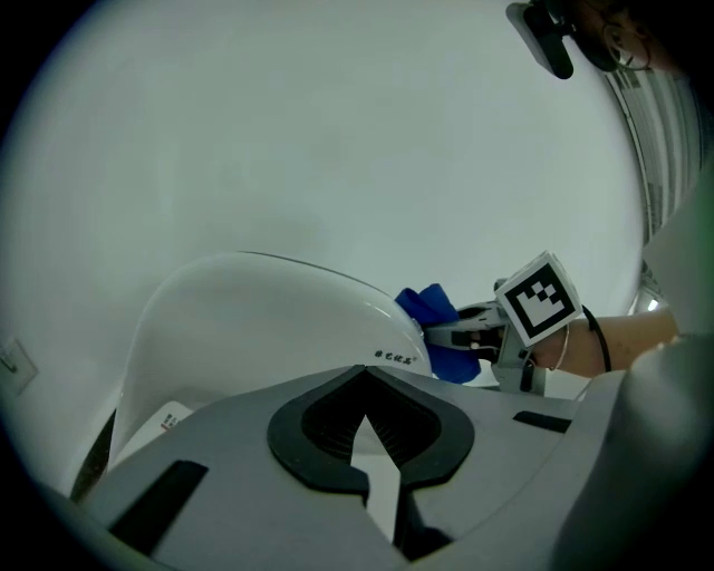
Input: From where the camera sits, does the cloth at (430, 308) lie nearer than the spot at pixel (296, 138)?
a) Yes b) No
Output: a) Yes
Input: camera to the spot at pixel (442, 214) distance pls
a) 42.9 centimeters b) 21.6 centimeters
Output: a) 42.9 centimeters
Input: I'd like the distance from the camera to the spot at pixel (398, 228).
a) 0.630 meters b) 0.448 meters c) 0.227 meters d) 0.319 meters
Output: b) 0.448 meters
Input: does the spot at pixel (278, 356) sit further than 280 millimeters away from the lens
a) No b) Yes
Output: a) No
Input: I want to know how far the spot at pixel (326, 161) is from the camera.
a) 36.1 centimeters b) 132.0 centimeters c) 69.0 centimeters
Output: a) 36.1 centimeters
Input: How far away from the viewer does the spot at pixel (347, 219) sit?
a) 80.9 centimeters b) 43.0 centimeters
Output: b) 43.0 centimeters
